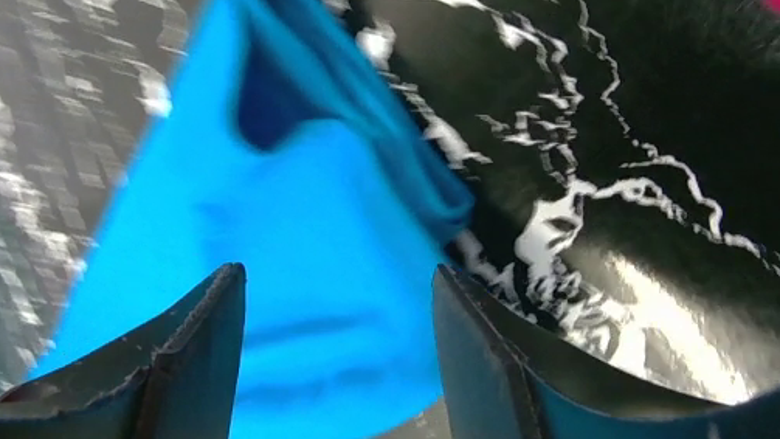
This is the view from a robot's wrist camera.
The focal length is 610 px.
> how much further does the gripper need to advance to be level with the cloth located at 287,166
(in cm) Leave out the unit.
6.6
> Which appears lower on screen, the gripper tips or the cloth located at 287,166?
the gripper tips
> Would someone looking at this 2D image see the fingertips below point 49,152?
yes
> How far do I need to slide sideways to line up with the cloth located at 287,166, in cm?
left by 1.8
